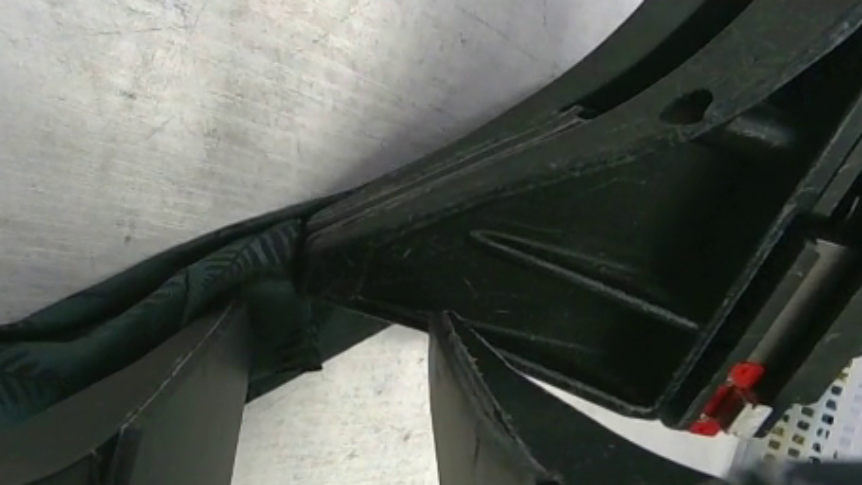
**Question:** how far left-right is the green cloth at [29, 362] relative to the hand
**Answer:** For the green cloth at [29, 362]: 4.9 cm left.

